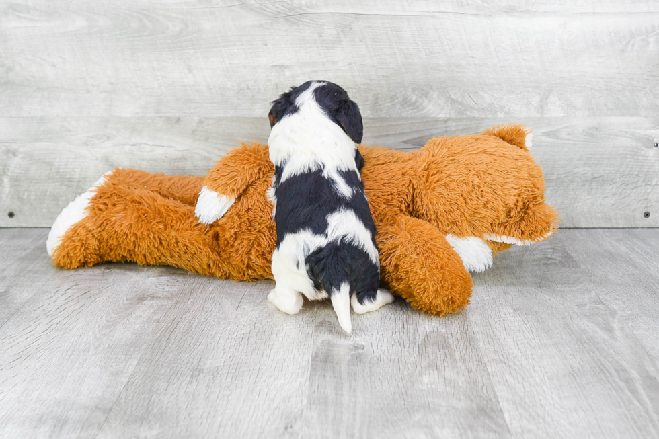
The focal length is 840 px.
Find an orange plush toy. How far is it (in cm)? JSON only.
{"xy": [402, 193], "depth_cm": 112.3}
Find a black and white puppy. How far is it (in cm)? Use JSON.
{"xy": [322, 204], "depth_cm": 101.0}
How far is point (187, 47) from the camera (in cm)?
127.5
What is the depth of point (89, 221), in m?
1.173
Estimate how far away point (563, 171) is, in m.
1.322
